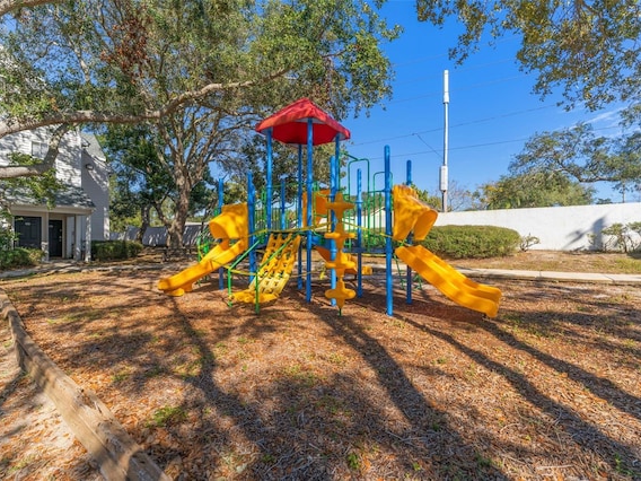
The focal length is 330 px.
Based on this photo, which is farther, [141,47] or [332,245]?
[141,47]

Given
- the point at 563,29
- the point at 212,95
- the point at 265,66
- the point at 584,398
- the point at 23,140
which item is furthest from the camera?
the point at 23,140

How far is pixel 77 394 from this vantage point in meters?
2.70

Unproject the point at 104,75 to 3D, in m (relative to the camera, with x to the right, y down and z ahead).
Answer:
(-5.82, -4.46, 9.02)

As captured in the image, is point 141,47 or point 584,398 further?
point 141,47

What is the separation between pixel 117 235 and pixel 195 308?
3282 cm

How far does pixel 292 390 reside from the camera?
2.96m

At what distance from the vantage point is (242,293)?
667cm

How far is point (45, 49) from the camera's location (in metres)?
10.5

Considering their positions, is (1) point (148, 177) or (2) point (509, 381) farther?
(1) point (148, 177)

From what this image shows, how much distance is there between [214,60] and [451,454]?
11.1 metres

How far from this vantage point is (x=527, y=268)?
1131cm

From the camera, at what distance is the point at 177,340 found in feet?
14.4

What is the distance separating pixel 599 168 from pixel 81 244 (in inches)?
1144

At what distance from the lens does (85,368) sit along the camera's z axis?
11.7ft

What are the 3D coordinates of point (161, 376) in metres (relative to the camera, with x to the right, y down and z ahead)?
(-1.57, 1.35, 3.31)

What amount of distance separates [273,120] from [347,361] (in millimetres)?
4747

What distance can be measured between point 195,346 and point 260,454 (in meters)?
2.34

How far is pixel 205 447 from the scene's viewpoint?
2202 millimetres

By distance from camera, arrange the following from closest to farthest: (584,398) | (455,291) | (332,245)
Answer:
(584,398), (455,291), (332,245)

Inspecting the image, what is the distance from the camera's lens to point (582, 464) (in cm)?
199

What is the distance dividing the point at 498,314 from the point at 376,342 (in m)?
2.72

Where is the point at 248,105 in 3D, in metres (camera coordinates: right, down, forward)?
(-2.91, -5.50, 13.53)
